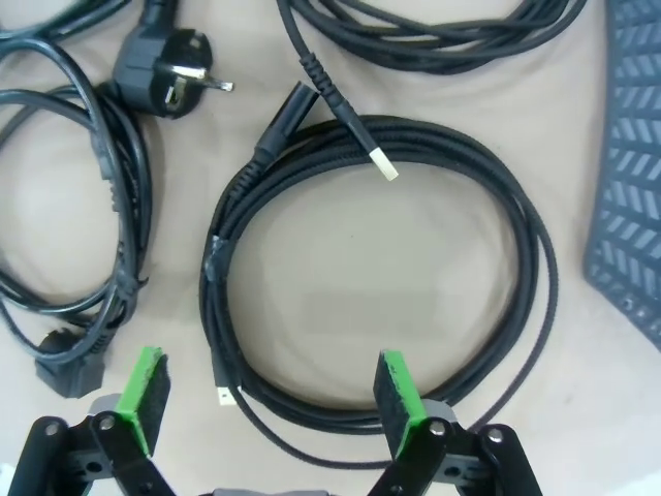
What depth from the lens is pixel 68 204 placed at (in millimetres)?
161

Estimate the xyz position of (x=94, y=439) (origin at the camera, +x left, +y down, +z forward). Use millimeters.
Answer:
(63, 49, 78)

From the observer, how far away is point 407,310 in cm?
18.5

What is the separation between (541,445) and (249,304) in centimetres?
24.0

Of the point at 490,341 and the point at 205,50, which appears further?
the point at 490,341

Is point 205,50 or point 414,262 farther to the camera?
point 414,262

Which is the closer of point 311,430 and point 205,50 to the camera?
point 205,50

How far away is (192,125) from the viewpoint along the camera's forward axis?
152 mm

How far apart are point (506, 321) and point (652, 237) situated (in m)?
0.089

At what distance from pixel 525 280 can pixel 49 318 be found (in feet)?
0.893

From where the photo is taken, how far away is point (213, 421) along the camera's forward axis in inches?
8.24

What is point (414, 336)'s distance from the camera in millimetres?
191

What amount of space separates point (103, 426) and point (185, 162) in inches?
4.61

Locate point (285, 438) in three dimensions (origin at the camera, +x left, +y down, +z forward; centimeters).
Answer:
(2.8, 11.2, 21.5)

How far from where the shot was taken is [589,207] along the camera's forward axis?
169mm

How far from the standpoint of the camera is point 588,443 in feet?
0.777

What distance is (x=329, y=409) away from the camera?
20.0cm

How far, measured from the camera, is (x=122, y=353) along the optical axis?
192 mm

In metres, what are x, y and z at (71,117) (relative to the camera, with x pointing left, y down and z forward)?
(0.107, -0.058, 0.122)

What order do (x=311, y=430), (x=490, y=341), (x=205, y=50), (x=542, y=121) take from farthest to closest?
1. (x=311, y=430)
2. (x=490, y=341)
3. (x=542, y=121)
4. (x=205, y=50)

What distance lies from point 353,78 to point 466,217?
0.269 ft

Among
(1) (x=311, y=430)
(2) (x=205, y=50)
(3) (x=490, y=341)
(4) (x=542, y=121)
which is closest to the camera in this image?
(2) (x=205, y=50)

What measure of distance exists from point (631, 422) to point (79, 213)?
0.439 meters
